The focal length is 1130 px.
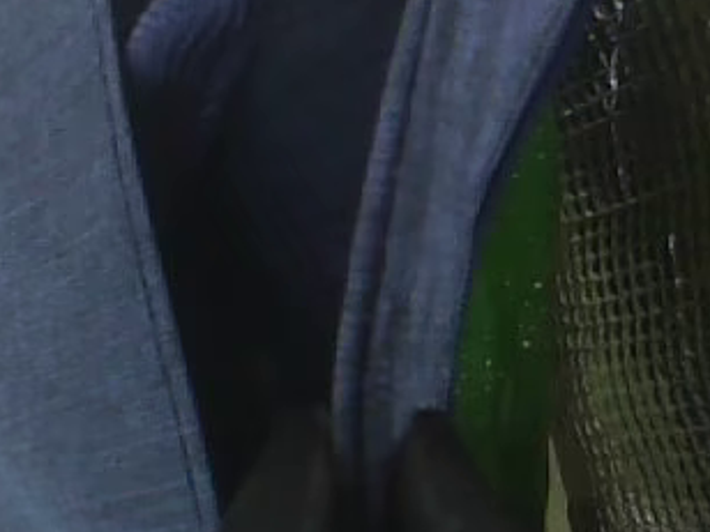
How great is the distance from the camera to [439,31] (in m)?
0.10

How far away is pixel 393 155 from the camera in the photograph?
10.3 cm

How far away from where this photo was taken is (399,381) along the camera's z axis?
4.14 inches

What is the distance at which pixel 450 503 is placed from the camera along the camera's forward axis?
96 millimetres

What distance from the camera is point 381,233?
0.340 ft

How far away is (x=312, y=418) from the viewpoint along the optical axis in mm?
117

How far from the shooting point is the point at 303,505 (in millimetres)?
97

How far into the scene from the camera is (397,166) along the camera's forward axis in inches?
4.06
